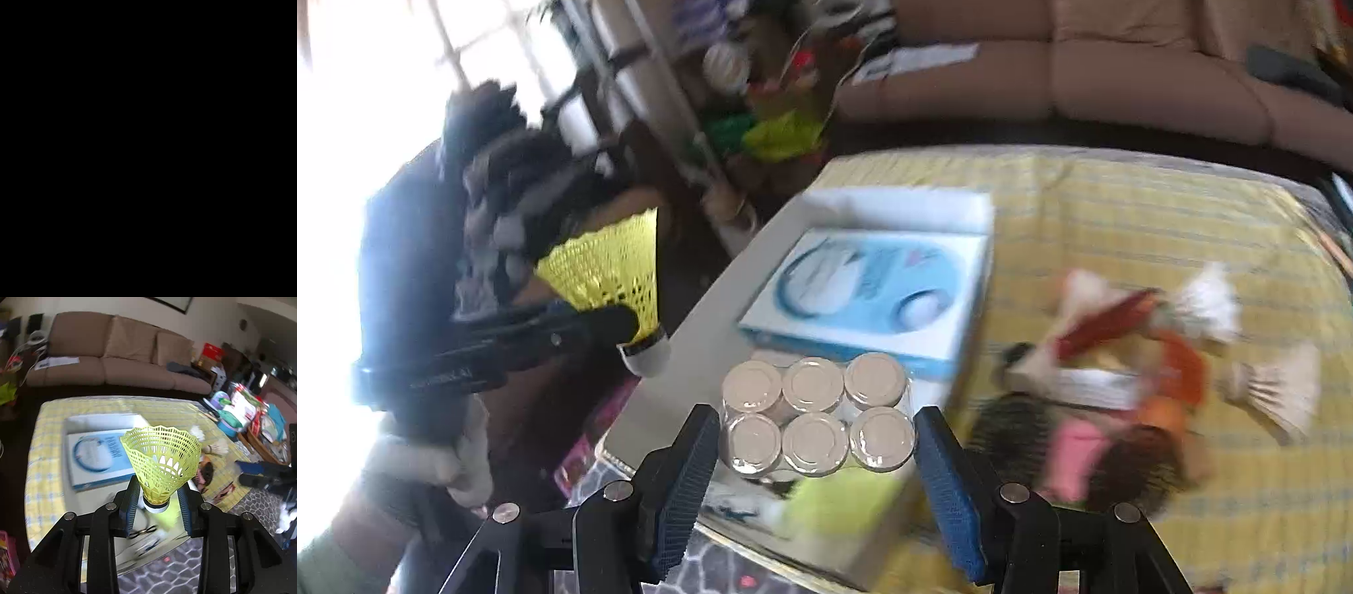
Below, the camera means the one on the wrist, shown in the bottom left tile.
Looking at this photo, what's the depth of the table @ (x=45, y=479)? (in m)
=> 0.224 m
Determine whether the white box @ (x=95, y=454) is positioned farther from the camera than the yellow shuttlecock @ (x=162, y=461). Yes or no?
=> yes
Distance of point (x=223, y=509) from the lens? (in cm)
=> 29.0 cm
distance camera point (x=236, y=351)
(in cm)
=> 175.8 cm
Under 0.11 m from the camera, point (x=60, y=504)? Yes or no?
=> no
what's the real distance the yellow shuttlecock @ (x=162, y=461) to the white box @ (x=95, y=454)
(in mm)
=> 194 mm
